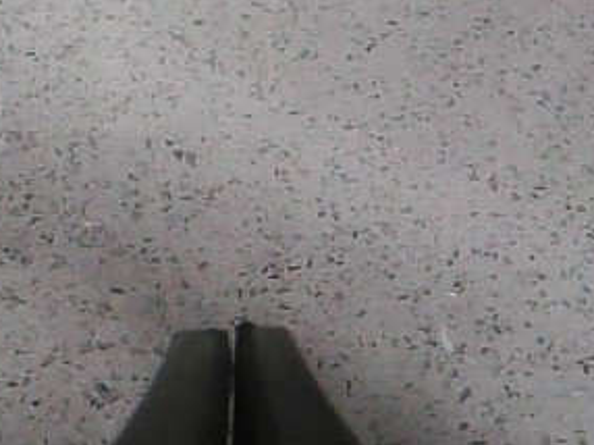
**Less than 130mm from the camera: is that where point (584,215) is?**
no

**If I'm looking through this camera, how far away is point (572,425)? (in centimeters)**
24.3cm

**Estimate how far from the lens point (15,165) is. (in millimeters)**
263mm

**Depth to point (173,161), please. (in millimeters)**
269mm

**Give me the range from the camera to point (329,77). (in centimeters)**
29.0cm

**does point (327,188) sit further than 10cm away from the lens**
yes

